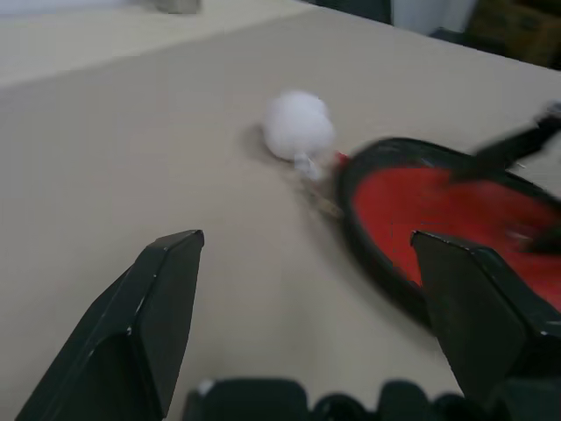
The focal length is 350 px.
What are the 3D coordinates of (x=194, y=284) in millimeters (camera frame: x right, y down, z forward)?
(-24, 20, 94)

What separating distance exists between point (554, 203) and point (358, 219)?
6.19 inches

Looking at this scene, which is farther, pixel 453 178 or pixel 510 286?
pixel 453 178

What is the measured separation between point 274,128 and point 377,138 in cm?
10.5

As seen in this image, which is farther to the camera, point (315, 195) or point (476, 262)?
point (315, 195)

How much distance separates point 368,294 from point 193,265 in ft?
0.409

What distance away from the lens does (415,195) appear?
25.1 centimetres

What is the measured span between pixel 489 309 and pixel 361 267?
0.450 ft

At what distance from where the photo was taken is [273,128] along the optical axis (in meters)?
0.272

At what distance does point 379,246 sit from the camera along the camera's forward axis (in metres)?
0.200

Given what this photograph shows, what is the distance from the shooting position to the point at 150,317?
63mm

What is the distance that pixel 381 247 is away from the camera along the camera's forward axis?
202 millimetres

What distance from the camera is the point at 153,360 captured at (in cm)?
6.4

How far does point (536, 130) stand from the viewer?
23.0 cm

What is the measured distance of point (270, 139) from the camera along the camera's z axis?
0.904 ft

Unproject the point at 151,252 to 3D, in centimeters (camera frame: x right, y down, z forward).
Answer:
(-2.9, 0.9, 7.6)

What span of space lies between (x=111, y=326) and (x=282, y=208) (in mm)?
183

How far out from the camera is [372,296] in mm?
189

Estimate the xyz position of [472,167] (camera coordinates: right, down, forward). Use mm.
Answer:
(141, -33, 251)

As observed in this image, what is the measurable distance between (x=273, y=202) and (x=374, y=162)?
0.086m

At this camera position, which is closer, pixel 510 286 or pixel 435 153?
pixel 510 286
